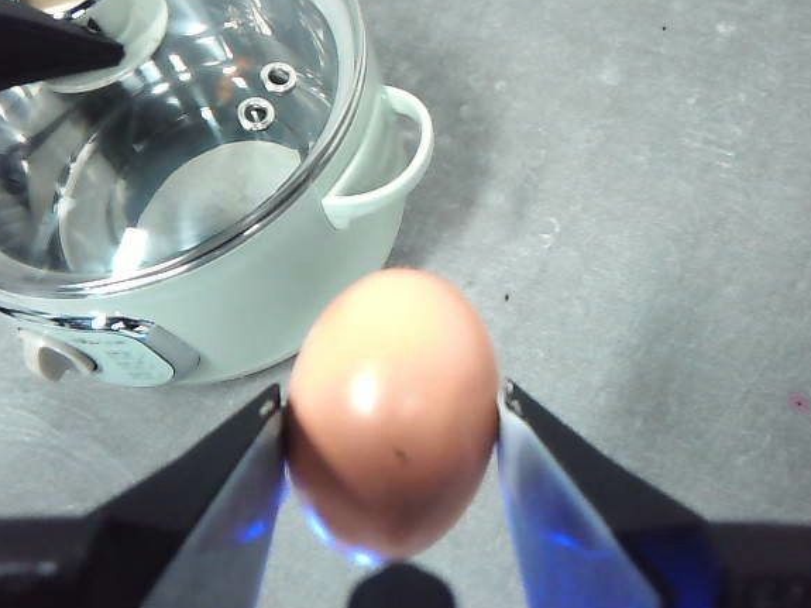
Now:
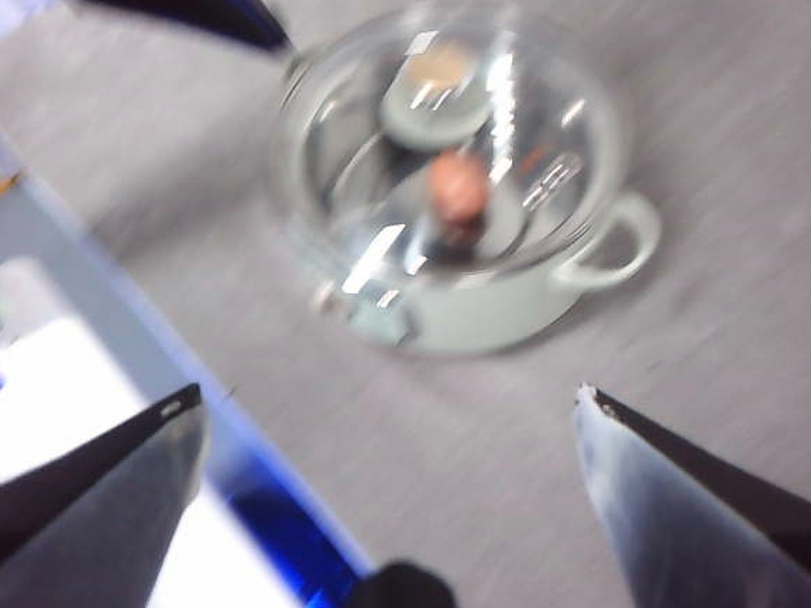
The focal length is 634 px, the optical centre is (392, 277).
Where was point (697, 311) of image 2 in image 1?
[535, 213]
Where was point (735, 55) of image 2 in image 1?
out of view
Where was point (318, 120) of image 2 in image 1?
out of view
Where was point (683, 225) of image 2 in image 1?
[491, 122]
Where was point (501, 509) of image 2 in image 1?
hidden
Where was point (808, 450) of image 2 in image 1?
[708, 328]
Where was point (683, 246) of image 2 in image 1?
[498, 146]
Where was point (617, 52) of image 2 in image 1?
out of view
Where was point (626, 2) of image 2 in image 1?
out of view
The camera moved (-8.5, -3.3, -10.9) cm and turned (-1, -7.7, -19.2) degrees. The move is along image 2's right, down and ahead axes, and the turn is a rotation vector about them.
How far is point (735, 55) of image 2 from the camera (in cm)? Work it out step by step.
Match in image 1: out of view, so can't triangulate
Estimated depth: about 61.5 cm
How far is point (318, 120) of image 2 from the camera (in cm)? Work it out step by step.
Match in image 1: out of view, so can't triangulate
Estimated depth: about 49.5 cm
